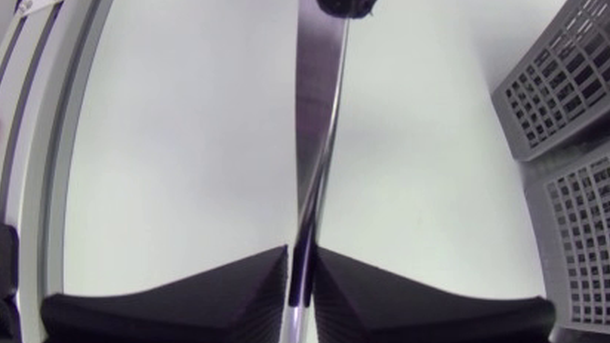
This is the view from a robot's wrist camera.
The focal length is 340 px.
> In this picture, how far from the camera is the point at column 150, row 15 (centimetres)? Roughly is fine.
Approx. 21 cm.
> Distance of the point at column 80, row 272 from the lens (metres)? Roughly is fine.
Approx. 0.16 m.
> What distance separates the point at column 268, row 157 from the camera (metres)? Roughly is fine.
Approx. 0.18 m.
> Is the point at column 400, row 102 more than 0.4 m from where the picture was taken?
No.
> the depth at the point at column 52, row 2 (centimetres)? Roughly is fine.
Approx. 17 cm.
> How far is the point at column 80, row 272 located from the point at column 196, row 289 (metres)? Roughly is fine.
Approx. 0.15 m.
